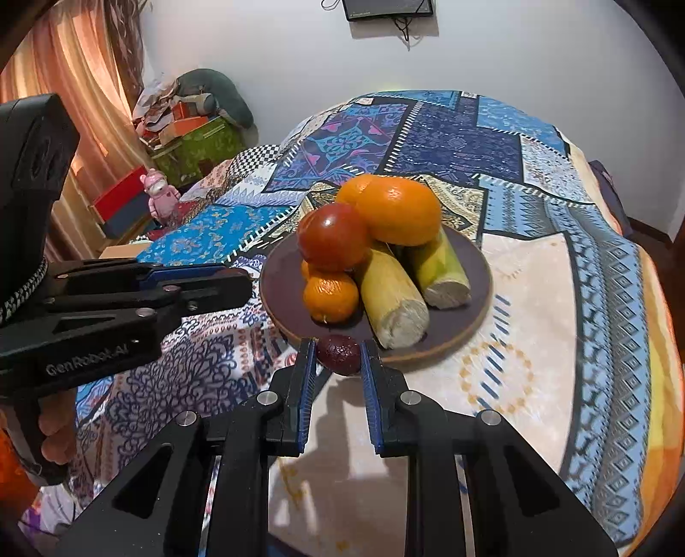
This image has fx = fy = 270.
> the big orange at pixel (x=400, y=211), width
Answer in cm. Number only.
6.2
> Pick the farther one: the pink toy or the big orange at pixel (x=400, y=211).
pink toy
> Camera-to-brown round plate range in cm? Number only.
21.8
